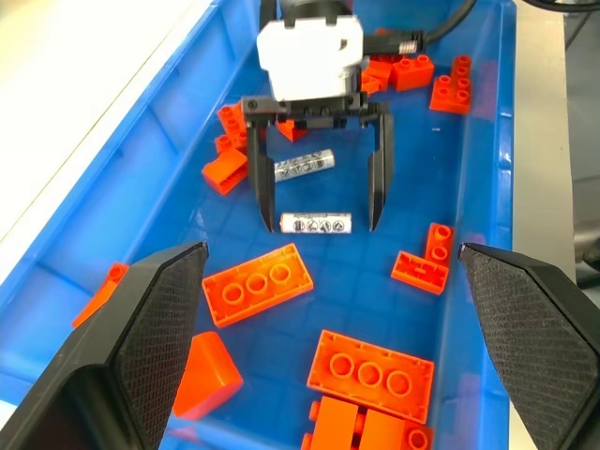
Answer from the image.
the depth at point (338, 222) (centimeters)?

I'd say 23.5 centimeters.

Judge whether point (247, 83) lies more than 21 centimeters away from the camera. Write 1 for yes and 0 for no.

1

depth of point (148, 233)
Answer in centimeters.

Approximately 25.0 centimeters.

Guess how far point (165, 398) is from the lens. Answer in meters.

0.071 meters.

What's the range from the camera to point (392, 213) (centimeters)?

I'd say 24.8 centimeters.

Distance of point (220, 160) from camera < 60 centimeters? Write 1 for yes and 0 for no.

1

